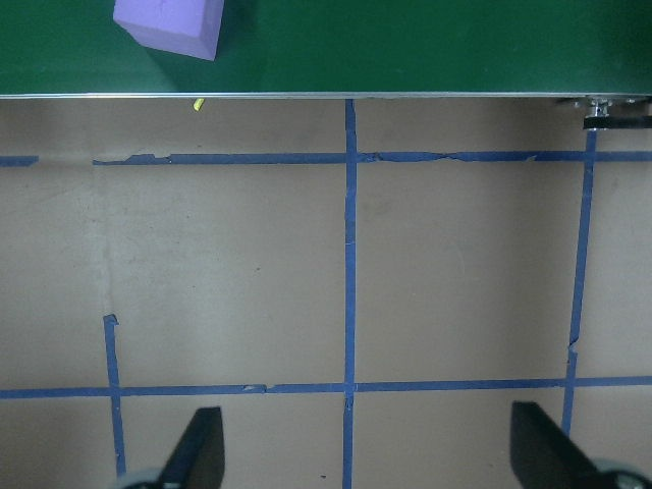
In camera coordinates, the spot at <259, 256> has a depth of 48.0cm.
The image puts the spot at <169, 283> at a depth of 48.1cm.
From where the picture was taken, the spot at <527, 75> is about 38.5cm away.
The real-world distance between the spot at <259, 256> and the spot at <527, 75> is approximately 29.3cm.
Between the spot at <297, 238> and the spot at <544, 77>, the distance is 26.3cm.
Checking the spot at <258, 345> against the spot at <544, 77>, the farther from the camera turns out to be the spot at <258, 345>.
